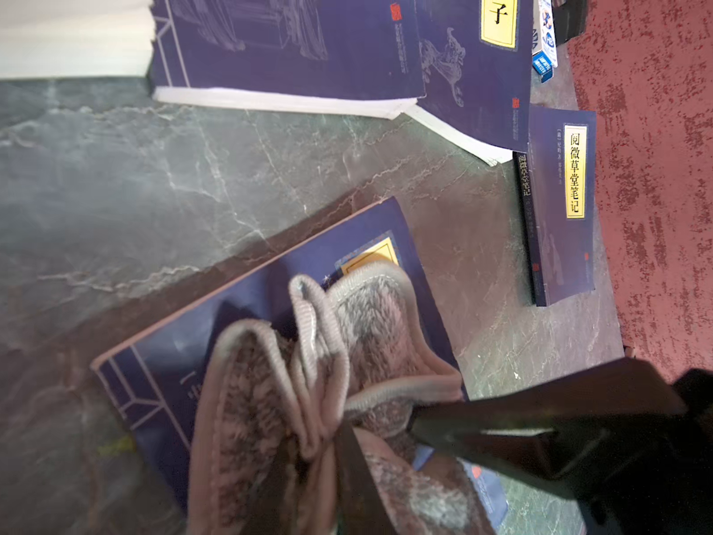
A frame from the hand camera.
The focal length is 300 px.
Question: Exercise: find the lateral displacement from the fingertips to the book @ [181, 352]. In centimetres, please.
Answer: That's 4.2 centimetres left.

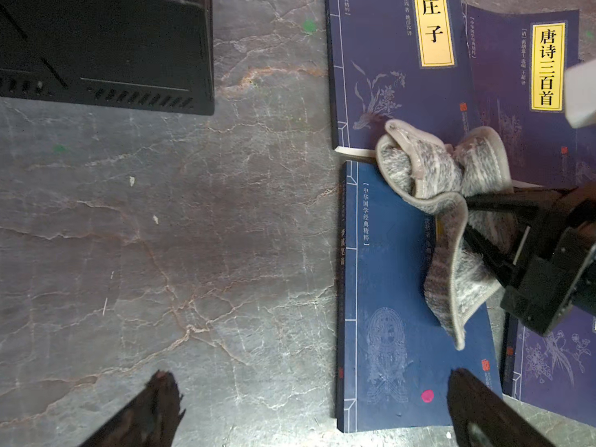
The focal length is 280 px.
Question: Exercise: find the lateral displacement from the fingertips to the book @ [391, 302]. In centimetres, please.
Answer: That's 6.0 centimetres right.

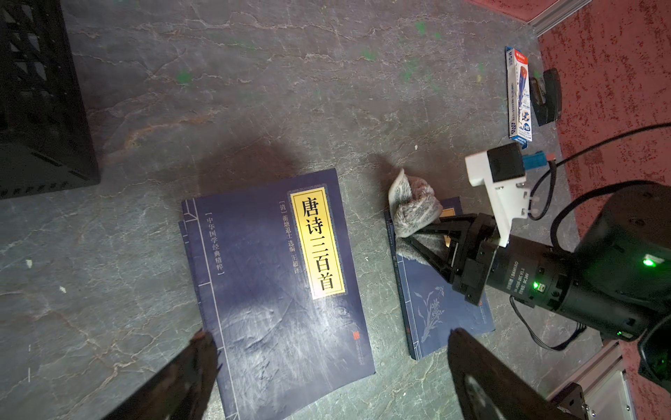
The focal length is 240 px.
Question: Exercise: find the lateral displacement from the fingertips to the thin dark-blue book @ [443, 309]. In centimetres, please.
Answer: That's 15.5 centimetres right.

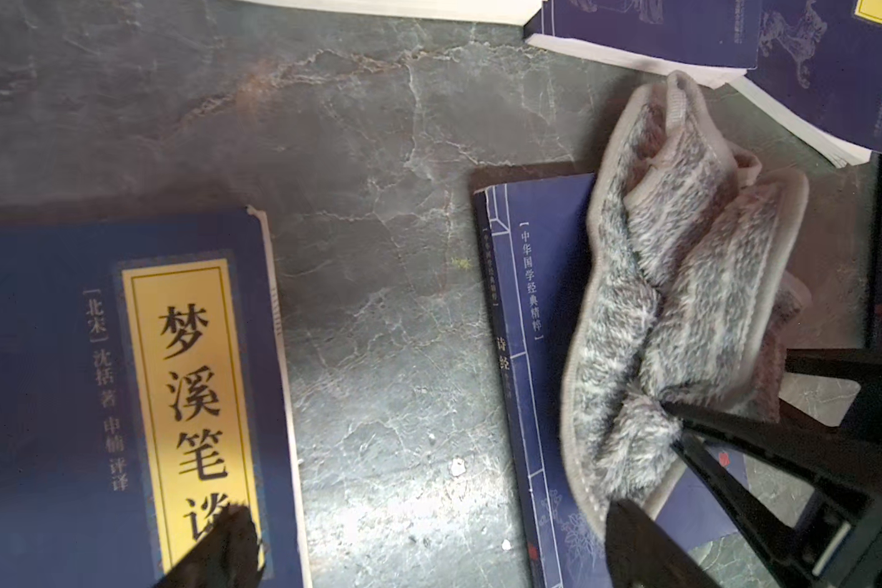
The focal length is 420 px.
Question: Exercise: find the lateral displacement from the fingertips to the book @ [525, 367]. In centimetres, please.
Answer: That's 4.1 centimetres right.

